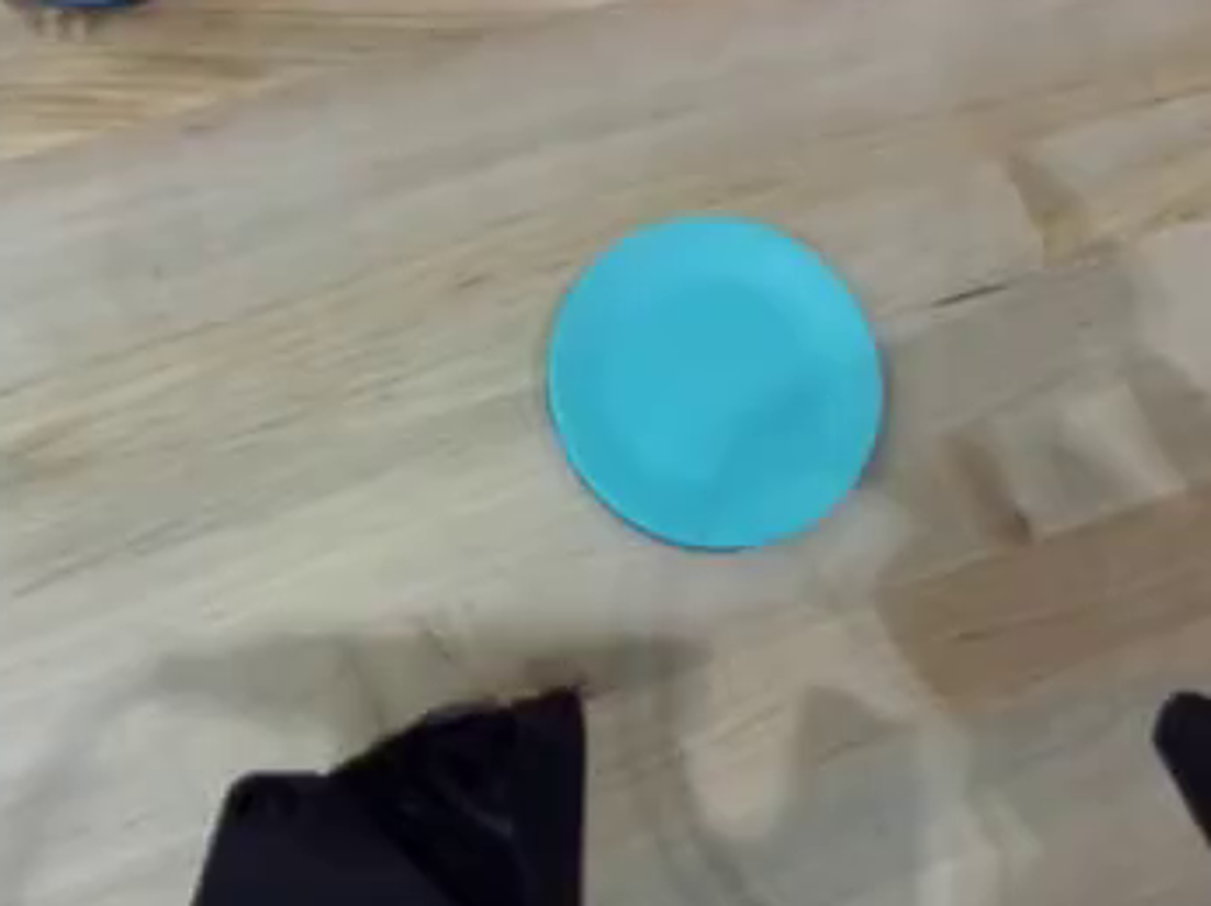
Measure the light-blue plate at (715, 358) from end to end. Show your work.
Physical size ≈ 11.5 cm
Edges: (551, 383), (883, 383)
Size in the image = 883 - 551 = 332 px
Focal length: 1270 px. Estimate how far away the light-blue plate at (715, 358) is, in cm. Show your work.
Distance = focal length * physical size / size in the image = 1270 * 11.5 / 332 = 44.0 cm
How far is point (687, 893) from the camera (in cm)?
41.6
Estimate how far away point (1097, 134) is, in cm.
46.9
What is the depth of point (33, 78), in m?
0.42
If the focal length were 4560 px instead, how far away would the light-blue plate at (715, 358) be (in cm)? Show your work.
Distance = focal length * physical size / size in the image = 4560 * 11.5 / 332 = 158.0 cm
